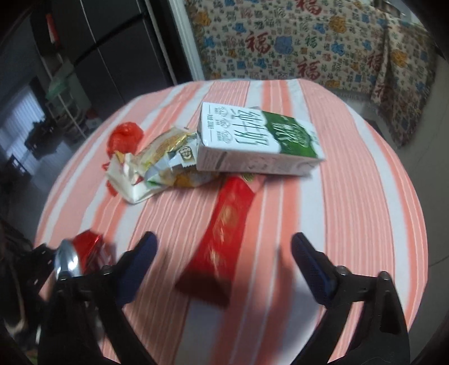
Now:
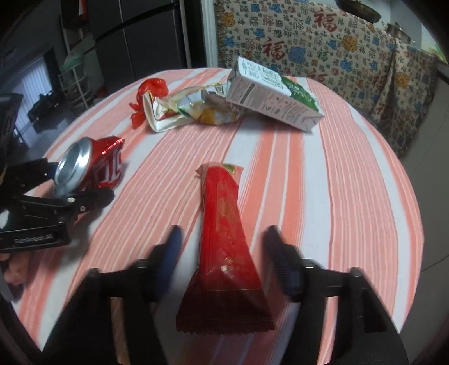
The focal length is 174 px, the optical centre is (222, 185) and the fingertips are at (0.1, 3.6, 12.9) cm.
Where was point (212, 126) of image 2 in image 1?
[191, 189]
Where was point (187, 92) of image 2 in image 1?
[156, 147]
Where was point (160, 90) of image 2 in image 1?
[132, 137]
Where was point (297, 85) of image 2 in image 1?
[287, 119]
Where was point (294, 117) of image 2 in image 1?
[287, 166]
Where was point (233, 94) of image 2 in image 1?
[203, 164]
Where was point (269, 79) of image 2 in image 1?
[247, 134]
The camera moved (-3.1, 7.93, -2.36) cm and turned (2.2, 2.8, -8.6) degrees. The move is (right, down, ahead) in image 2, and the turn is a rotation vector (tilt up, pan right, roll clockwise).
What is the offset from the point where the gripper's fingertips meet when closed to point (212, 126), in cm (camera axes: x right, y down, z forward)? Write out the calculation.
Same point in image 1: (191, 189)
Lens distortion: small
Corrected for the turn = (191, 189) rotated by (-2.2, -2.8, 8.6) degrees = (181, 190)
Parallax in y = 190 - 126 = 64 px
Pixels from centre = 190 - 185 = 5 px
Depth = (focal length × move down - pixels from centre × move ahead) / parallax = (174 × 7.93 - 5 × (-2.36)) / 64 = (1379.82 - (-11.8)) / 64 = 1391.62 / 64 = 21.7 cm
Right of the camera ≈ -1.3 cm
Down from the camera ≈ -7.7 cm
From the fingertips = (right, down, depth) - fingertips = (-1.3, -7.7, 21.7) - (0.1, 3.6, 12.9) = (-1.4, -11.3, 8.8) cm
Between the fingers? no
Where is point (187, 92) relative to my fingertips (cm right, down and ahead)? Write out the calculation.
Same point in image 1: (156, 147)
Lens distortion: too large to triangulate
Depth by eye ≈ 21.4 cm
Right of the camera ≈ -4.9 cm
Down from the camera ≈ -12.9 cm
From the fingertips = (right, down, depth) - fingertips = (-4.9, -12.9, 21.4) - (0.1, 3.6, 12.9) = (-5.0, -16.5, 8.5) cm
Between the fingers? no
